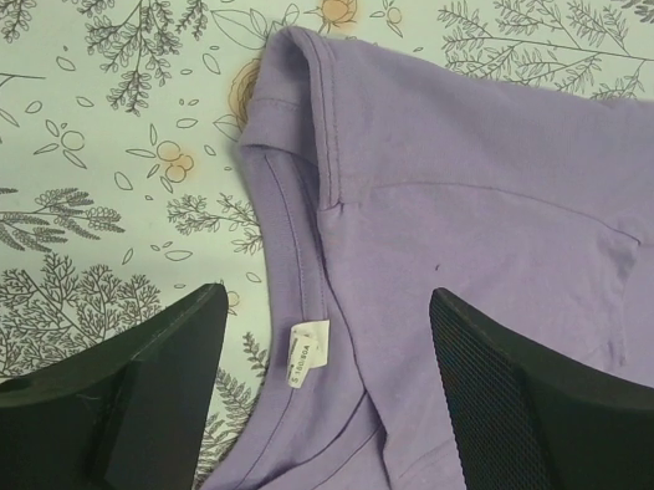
Which of point 256,202 and point 623,88 is at the greater distance from the camera?
point 623,88
Can you tell how far point 21,184 is from the camera? Report lengths in millimeters.
around 189 millimeters
Please estimate how far point 446,321 lies from point 623,88. Report lengths in millimeters.
around 264 millimeters
